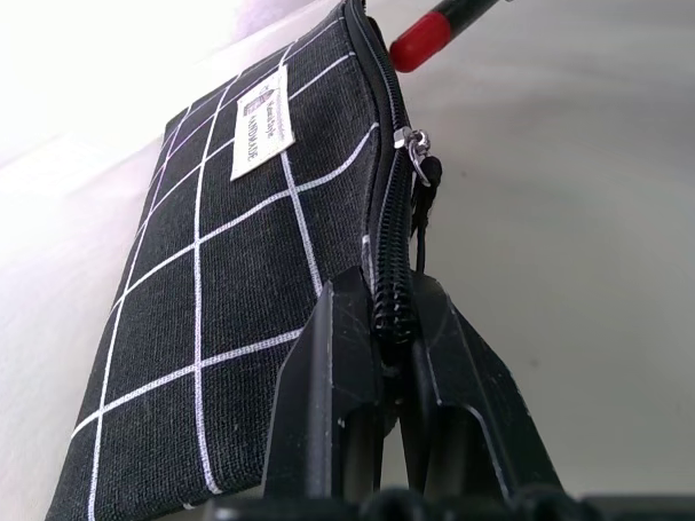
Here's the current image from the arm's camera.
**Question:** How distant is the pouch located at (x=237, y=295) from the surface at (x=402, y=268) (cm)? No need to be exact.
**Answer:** Approx. 6 cm

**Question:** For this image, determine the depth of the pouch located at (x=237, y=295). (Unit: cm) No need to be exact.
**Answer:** Approx. 13 cm

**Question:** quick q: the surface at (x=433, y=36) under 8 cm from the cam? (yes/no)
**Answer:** No

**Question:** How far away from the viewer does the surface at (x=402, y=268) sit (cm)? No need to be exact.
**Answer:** Approx. 8 cm

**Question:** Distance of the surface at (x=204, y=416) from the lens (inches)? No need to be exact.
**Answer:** Approx. 4 in

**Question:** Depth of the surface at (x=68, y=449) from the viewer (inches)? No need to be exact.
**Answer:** Approx. 5 in

